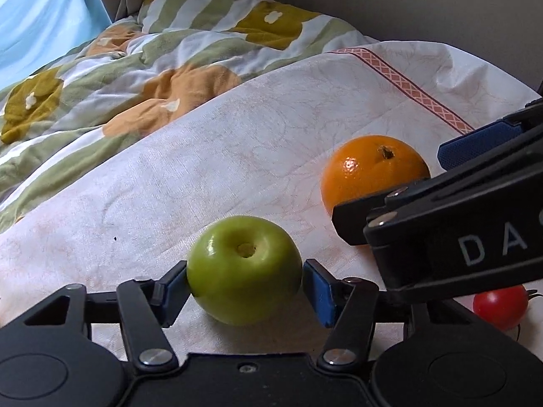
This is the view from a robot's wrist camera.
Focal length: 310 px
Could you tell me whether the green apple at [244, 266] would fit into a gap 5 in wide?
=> yes
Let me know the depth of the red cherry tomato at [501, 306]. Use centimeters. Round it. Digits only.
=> 11
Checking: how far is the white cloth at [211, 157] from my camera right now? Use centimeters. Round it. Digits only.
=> 23
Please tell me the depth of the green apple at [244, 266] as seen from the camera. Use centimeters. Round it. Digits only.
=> 12
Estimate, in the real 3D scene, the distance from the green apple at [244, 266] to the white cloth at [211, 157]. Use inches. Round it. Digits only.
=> 5
